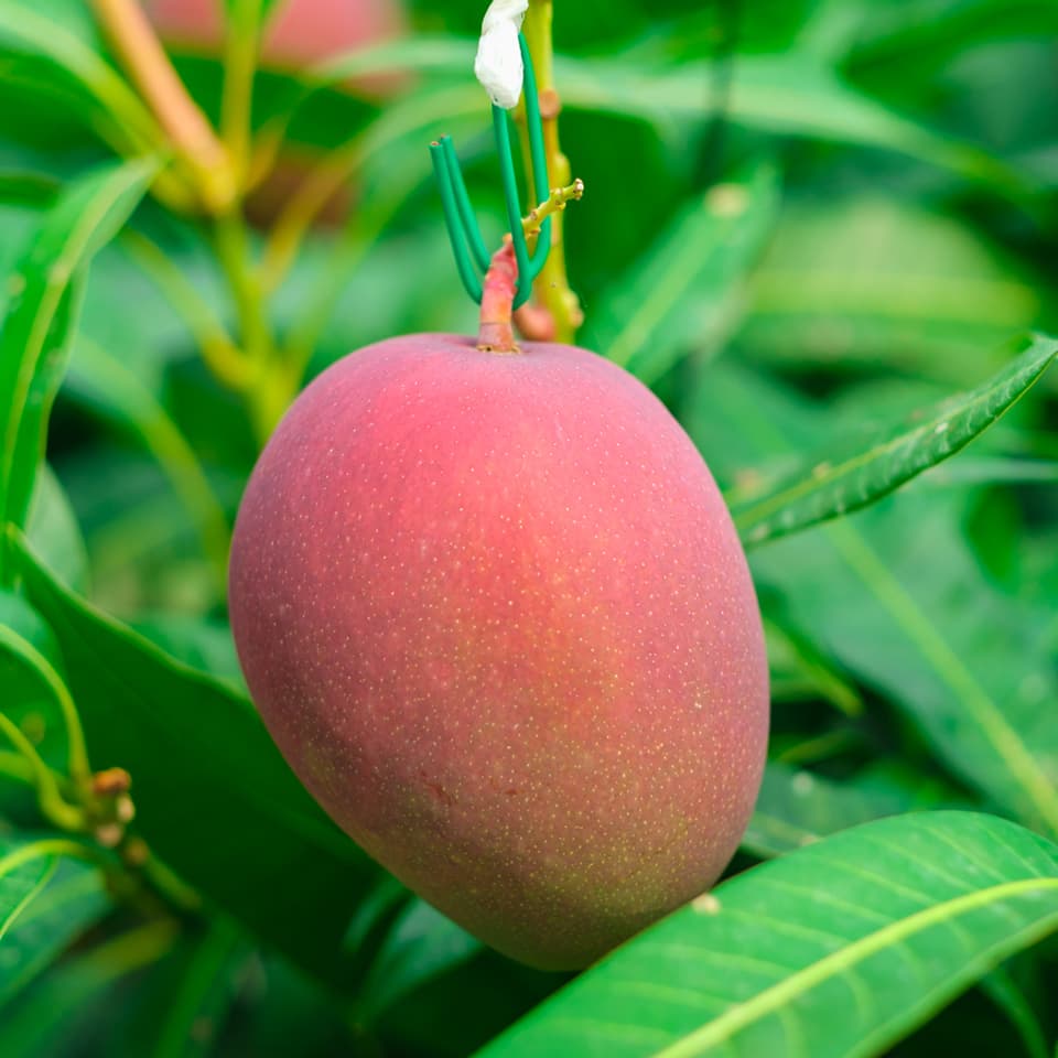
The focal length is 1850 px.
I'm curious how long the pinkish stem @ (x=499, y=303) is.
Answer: Approx. 2.1 centimeters.
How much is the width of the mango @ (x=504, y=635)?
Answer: Approx. 8.4 centimeters.
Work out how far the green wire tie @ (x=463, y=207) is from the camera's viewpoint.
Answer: Approx. 33.1 centimeters.
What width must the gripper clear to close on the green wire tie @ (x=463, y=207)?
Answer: Approx. 1.9 centimeters.
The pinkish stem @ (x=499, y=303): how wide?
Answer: Approx. 0.6 centimeters.
